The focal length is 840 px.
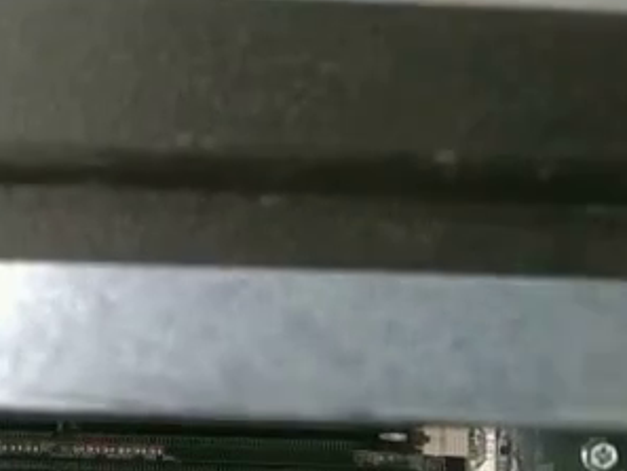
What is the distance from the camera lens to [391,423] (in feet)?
0.122

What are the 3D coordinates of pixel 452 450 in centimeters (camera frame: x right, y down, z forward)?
(2.8, 4.3, 17.1)

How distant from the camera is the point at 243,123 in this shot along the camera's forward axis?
0.036m

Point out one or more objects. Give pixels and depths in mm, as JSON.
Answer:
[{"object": "case wall", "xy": [182, 330], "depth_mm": 36}]

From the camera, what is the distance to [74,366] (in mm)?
35

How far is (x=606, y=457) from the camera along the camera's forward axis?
193mm

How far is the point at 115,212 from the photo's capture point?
0.036 m

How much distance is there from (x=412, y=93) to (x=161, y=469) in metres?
0.152

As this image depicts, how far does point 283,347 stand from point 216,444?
148 millimetres

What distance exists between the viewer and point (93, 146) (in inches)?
1.39

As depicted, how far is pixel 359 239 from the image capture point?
3.8cm

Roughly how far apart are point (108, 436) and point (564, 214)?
152 millimetres

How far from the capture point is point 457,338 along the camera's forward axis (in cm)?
3.8

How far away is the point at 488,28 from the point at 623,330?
0.048 feet

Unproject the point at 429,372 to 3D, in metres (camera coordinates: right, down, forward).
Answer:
(0.005, 0.006, 0.038)
